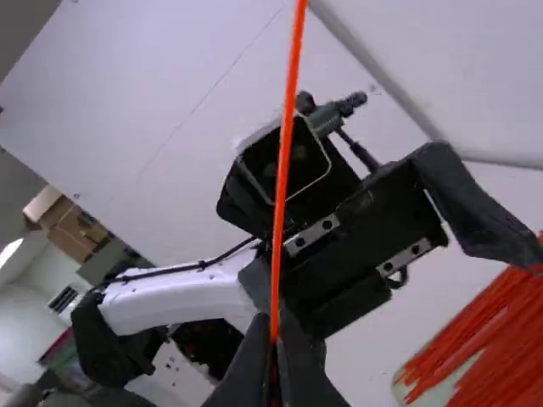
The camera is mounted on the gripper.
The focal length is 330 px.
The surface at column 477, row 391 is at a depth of 46cm.
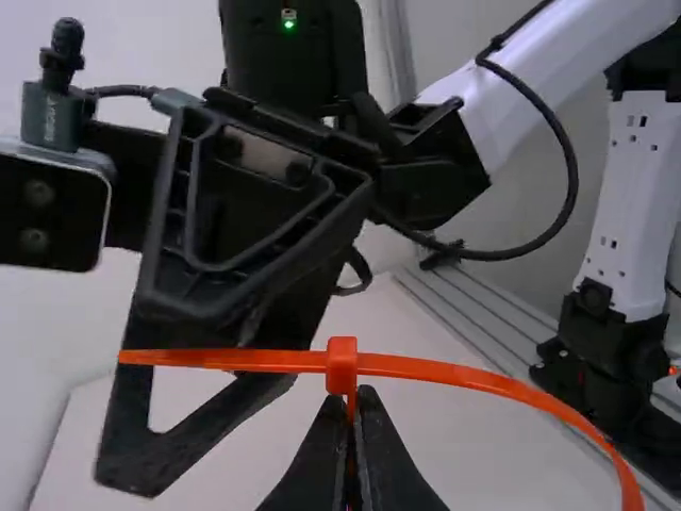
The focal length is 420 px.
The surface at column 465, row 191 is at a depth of 24cm.
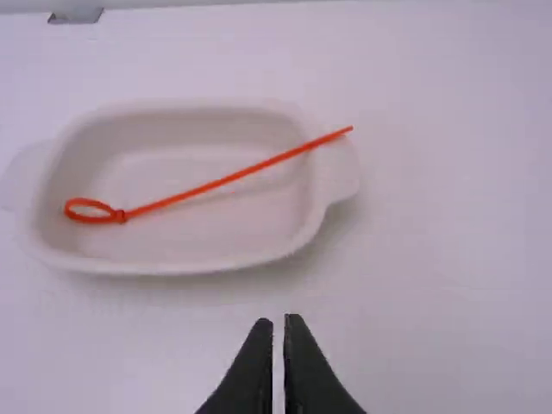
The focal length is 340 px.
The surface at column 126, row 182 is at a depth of 27cm.
